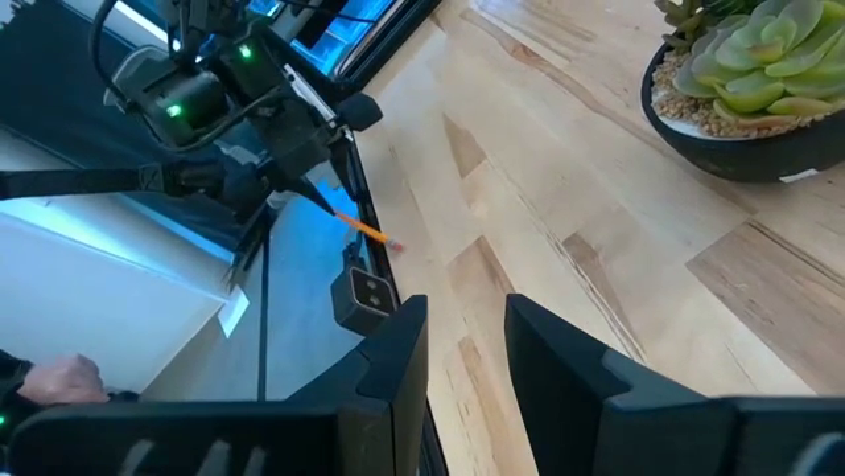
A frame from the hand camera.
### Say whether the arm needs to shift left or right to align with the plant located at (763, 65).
right

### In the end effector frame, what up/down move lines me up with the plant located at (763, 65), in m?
up by 0.061 m

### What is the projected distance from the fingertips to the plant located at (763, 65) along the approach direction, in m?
~0.084 m

